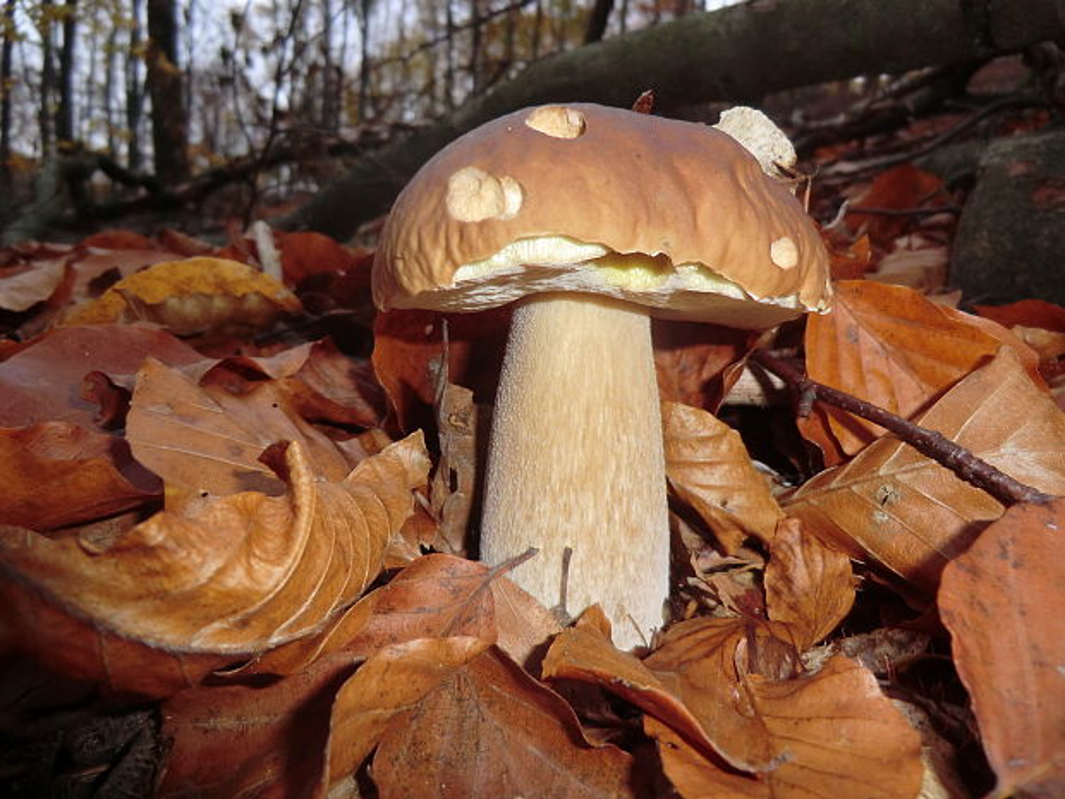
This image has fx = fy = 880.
closest to cam between the thin branch on ground near (906, 435) and the mushroom cap near (603, 220)? Answer in JSON.
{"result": "mushroom cap"}
Depth reading at the white mushroom stem? (Unit: centimetres) Answer in JSON.
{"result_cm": 22.1}
How long is the mushroom cap near (603, 220) in reality? (Unit: centimetres) Answer in JSON.
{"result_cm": 9.2}
What would you say the width of the thin branch on ground near (906, 435) is? (Unit: centimetres) Answer in JSON.
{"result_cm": 0.4}
Find the distance between the fallen leaf near (426, 614) and the camera. (Unit: centimetres) Answer in JSON.
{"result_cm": 19.0}
Length of the white mushroom stem (longest side)? (Unit: centimetres) Answer in JSON.
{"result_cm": 9.0}
For a two-finger grasp, how wide is the white mushroom stem? (Unit: centimetres) Answer in JSON.
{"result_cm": 4.4}
